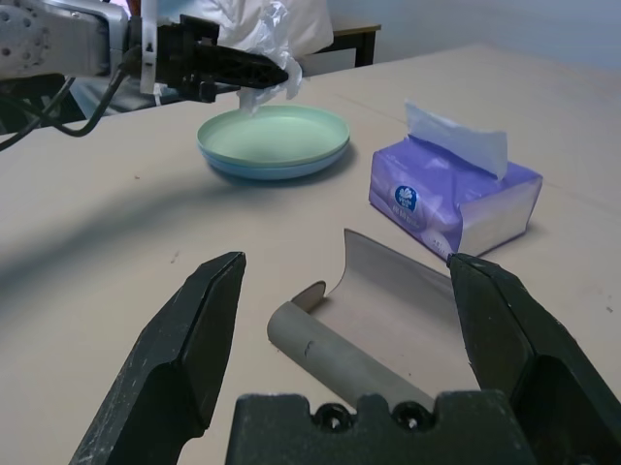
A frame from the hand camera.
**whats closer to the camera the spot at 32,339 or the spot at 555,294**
The spot at 32,339

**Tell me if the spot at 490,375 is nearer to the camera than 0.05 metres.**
No

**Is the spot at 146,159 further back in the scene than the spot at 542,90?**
No

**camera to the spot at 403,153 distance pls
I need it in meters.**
0.356 metres

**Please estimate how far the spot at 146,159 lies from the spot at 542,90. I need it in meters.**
0.745 metres

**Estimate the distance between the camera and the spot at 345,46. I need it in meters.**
1.478 metres

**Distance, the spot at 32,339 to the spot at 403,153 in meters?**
0.329 metres

